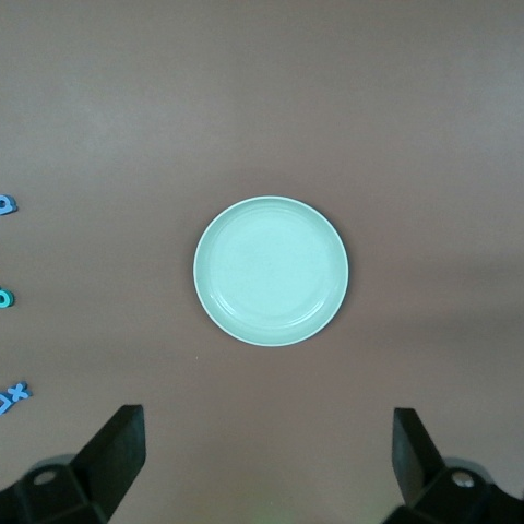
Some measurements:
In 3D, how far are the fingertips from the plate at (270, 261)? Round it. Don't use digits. Forty centimetres.
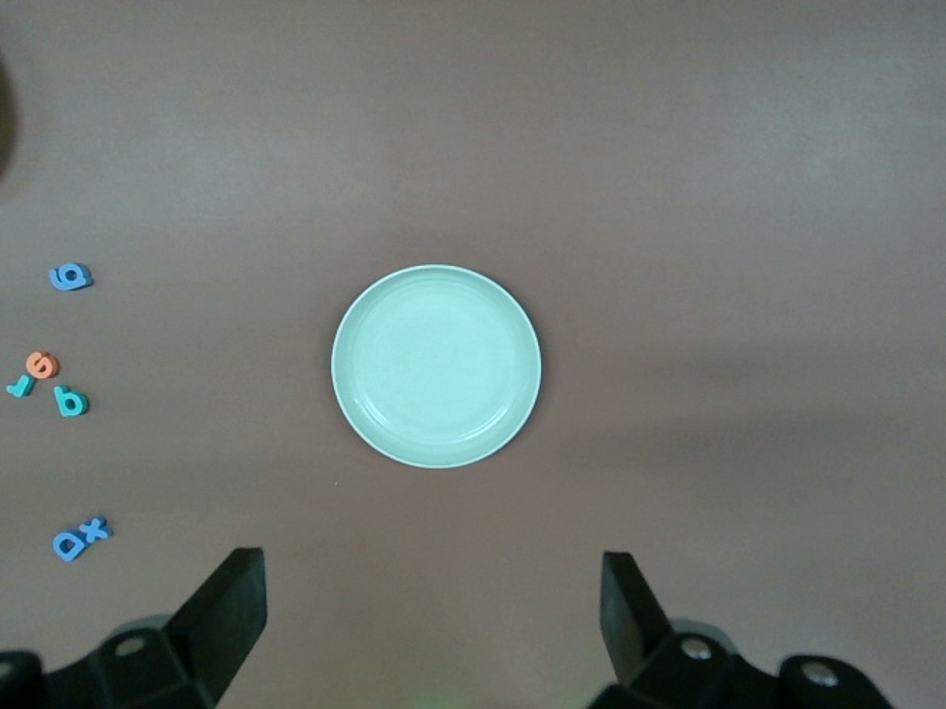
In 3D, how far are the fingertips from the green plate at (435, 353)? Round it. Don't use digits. Forty centimetres.
